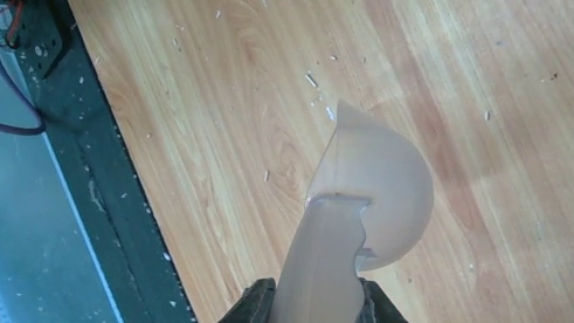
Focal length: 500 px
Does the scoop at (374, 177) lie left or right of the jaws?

Right

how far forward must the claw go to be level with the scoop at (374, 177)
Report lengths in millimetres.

Around 41 millimetres

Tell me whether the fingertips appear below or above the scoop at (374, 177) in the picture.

Below

